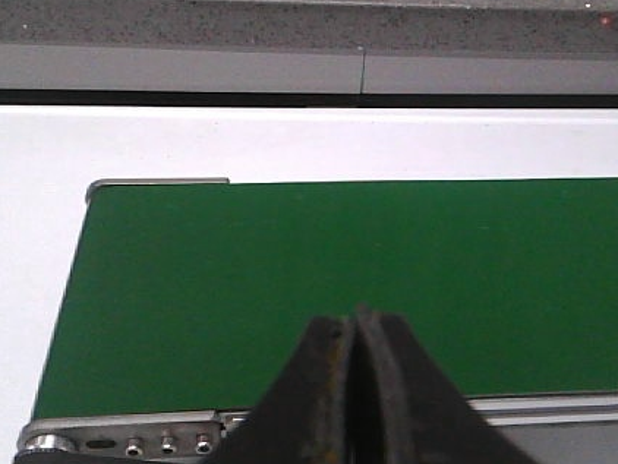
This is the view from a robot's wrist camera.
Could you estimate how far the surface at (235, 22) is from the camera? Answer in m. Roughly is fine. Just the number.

0.55

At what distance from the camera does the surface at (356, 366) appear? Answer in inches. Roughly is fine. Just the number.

4

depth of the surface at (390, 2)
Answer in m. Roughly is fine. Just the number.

0.54

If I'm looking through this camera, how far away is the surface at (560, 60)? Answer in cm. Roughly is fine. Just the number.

59

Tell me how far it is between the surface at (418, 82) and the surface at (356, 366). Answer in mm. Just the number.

513

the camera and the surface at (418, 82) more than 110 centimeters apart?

no

